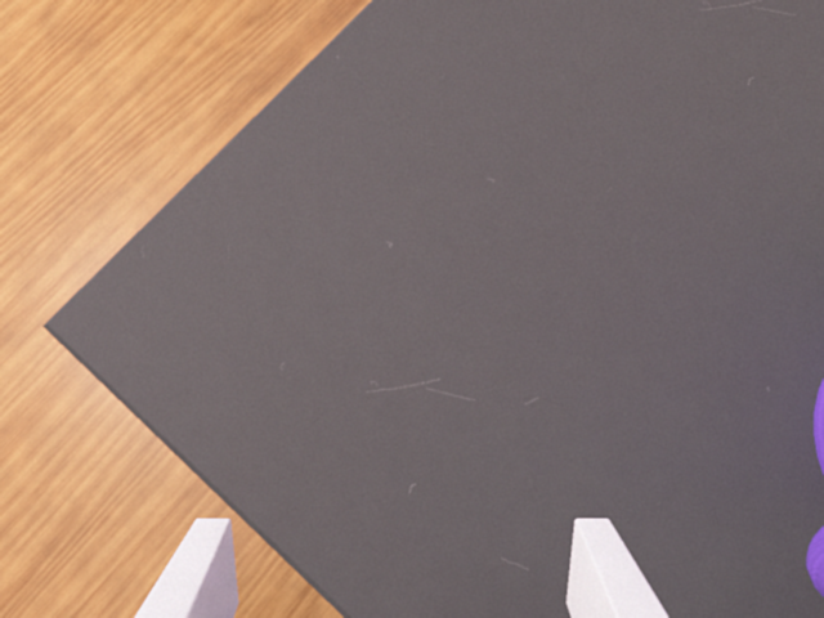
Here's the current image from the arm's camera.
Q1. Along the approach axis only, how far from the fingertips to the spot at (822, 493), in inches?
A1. 2.0 in.

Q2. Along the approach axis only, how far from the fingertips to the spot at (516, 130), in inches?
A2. 4.2 in.

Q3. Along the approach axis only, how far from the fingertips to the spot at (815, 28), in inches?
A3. 4.9 in.

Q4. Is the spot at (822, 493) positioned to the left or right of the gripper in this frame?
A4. Right.

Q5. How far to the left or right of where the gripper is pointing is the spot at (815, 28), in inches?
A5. Right 5.3 in.

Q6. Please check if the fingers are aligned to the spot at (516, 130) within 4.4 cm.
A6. No.

